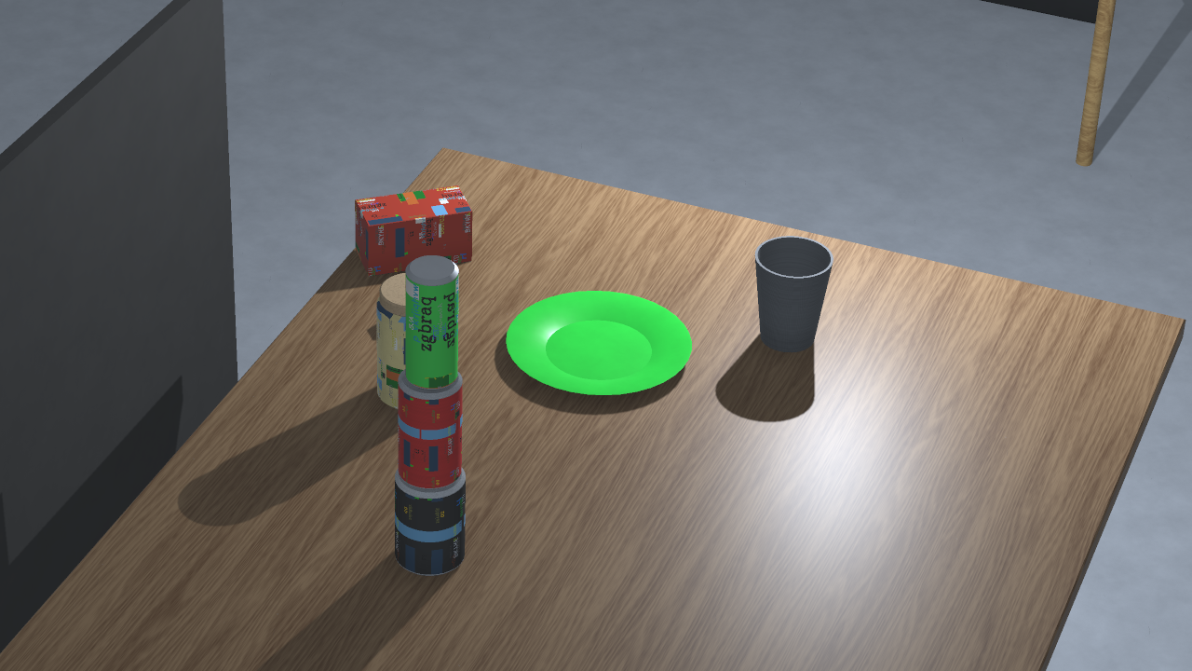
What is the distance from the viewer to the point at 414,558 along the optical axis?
3.132 meters

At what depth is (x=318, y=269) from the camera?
15.650ft

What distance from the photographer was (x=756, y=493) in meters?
3.287

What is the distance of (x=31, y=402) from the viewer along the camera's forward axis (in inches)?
144.12

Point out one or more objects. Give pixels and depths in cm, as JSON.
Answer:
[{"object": "box", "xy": [413, 228], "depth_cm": 360.5}, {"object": "can", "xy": [429, 434], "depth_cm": 304.5}]

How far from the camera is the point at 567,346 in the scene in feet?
11.503

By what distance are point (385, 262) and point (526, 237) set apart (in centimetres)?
19.5

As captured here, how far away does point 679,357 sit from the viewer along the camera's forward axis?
136.91 inches

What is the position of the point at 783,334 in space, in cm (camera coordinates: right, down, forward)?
(22.0, -0.2, 350.1)

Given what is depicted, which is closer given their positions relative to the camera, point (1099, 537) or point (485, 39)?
point (1099, 537)

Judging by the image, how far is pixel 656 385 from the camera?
11.239ft

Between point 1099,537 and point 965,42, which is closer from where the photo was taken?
point 1099,537

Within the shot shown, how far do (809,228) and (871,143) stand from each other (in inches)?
12.31

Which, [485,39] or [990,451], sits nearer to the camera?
[990,451]

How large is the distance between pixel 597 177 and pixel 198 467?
1847 millimetres

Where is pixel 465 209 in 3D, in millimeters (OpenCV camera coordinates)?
(-159, -153, 3622)

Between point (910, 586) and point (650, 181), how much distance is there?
196.1cm

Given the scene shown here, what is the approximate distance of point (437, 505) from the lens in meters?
3.091
